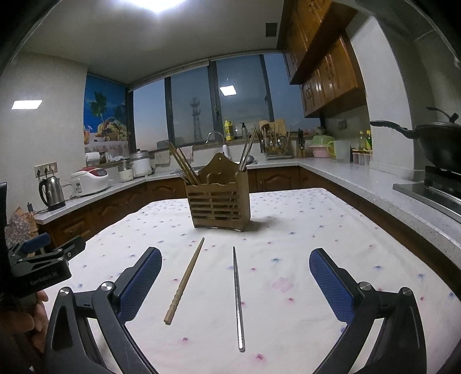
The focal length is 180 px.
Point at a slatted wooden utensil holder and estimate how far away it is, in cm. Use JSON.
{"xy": [219, 201], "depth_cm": 41.4}
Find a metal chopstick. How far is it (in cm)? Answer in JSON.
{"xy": [241, 337], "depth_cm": 14.7}
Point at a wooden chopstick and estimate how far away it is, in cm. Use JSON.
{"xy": [172, 311], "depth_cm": 18.8}
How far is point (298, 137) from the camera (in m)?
1.620
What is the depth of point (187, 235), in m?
0.416
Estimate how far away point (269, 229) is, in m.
0.398
